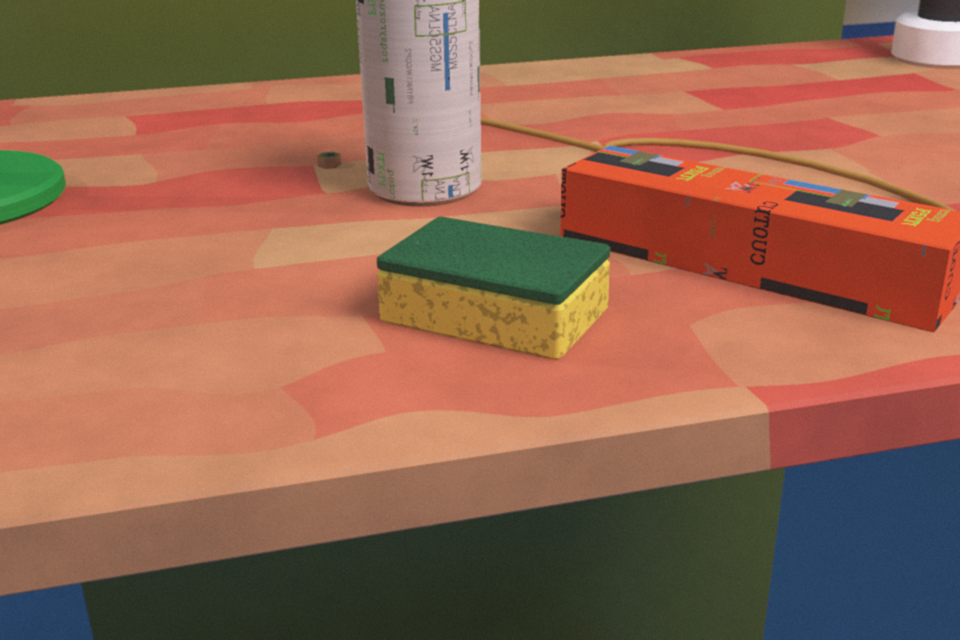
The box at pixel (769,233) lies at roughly 48.3 cm from the camera.
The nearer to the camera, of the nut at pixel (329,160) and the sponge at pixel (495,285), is the sponge.
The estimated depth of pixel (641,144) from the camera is 69.8 cm.
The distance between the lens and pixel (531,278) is 43.5 cm.
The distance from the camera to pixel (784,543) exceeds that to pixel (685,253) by 124.4 cm.
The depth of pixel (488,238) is 47.4 cm.
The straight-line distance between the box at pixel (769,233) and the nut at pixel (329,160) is 29.4 cm.
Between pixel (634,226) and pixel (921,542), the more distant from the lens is pixel (921,542).
